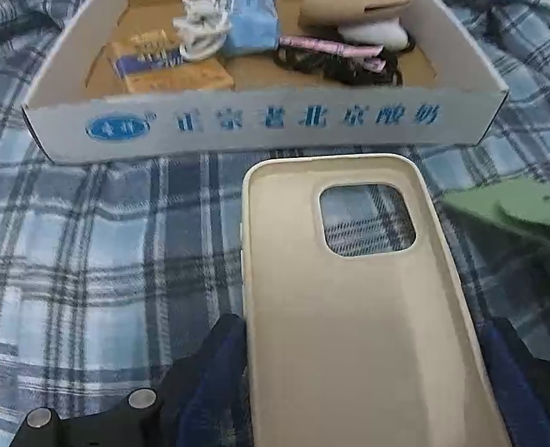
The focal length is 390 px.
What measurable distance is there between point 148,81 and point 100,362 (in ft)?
0.437

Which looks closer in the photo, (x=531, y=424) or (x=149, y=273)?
(x=531, y=424)

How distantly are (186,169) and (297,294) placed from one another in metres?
0.086

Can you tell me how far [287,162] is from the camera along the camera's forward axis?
6.50 inches

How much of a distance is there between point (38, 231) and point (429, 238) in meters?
0.174

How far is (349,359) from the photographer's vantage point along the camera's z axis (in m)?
0.117

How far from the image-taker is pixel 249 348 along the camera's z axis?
0.386 ft

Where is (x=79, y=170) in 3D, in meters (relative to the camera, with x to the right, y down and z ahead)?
(-0.101, -0.026, 0.182)

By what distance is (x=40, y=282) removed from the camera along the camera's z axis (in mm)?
144

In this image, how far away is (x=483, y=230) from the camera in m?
0.159

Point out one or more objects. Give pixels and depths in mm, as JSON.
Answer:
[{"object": "cardboard tray", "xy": [263, 128], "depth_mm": 175}, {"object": "pouch", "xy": [506, 204], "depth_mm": 129}, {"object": "beige phone case", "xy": [372, 348], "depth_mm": 119}]

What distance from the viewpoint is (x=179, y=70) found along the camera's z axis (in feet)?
0.635

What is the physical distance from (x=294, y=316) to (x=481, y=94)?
138 millimetres

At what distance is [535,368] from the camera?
7.4 centimetres

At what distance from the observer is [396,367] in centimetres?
11.4

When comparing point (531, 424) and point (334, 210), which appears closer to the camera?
point (531, 424)

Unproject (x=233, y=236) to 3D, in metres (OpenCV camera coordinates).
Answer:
(-0.017, 0.005, 0.161)

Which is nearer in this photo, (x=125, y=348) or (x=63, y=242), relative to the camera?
(x=125, y=348)
